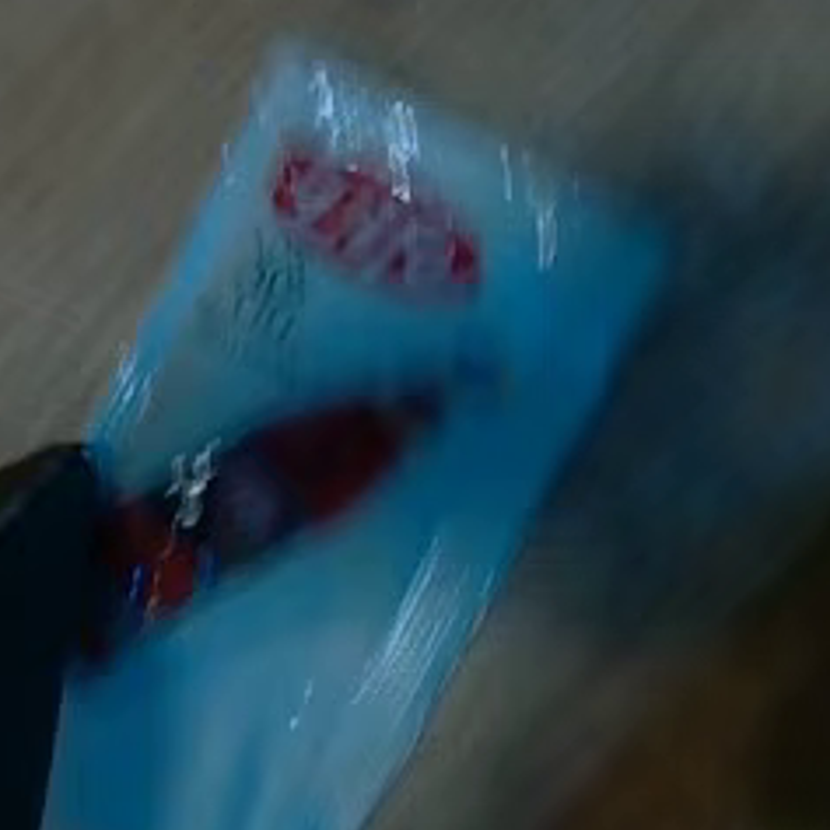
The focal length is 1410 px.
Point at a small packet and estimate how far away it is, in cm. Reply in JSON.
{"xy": [397, 313], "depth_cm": 11.4}
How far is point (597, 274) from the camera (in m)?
0.115
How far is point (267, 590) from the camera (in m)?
0.112
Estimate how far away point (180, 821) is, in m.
0.109
